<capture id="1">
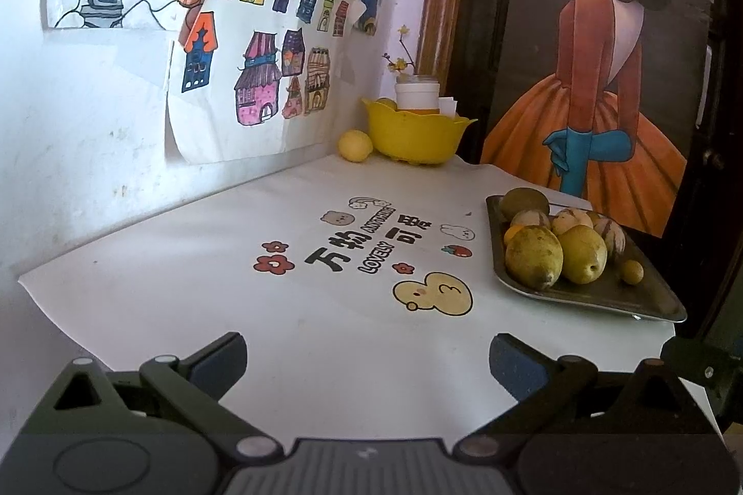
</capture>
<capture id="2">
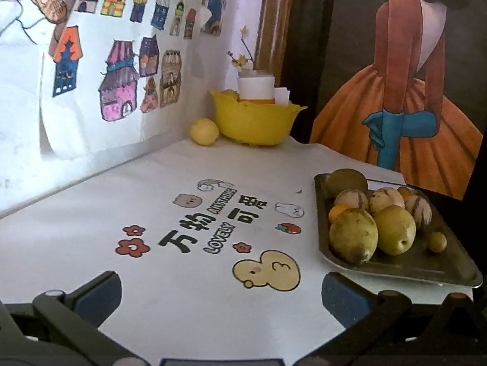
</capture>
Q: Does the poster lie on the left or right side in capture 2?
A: right
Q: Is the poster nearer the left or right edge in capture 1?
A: left
